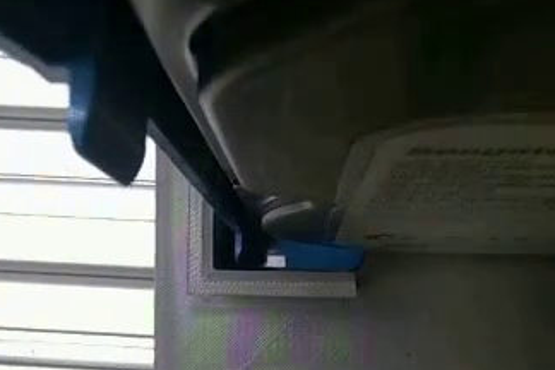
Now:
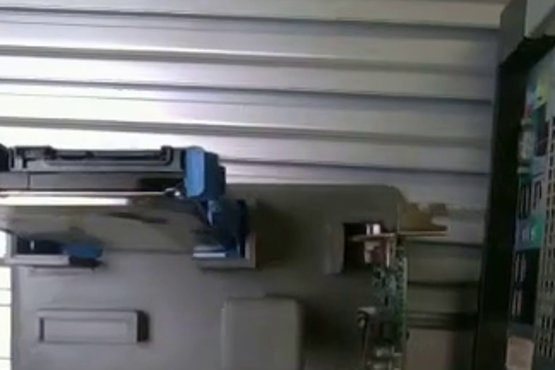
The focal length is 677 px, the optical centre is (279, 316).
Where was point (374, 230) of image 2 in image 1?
out of view
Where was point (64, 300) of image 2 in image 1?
[282, 362]
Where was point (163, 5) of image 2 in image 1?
out of view
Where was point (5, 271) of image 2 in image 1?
[144, 296]
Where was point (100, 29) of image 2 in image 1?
out of view
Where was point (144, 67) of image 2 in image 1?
out of view
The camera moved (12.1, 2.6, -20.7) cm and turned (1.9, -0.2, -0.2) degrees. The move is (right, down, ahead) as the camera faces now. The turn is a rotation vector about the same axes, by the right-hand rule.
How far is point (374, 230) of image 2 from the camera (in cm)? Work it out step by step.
Match in image 1: out of view, so can't triangulate
Depth by eye ≈ 31.8 cm
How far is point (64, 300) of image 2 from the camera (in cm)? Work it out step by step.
Match in image 1: (282, 362)
Lens distortion: small
With the camera's turn undone = (282, 362) rotated by (-1.9, 0.2, 0.2) degrees = (284, 385)
Shift in x = 284 - 64 = 220 px
Pixels from centre = 284 - 279 = 5 px
Depth = (focal length · move right - pixels from centre · move ahead) / shift = (677 · 12.1 - 5 · (-20.7)) / 220 = (8191.7 - (-103.5)) / 220 = 8295.2 / 220 = 37.7 cm
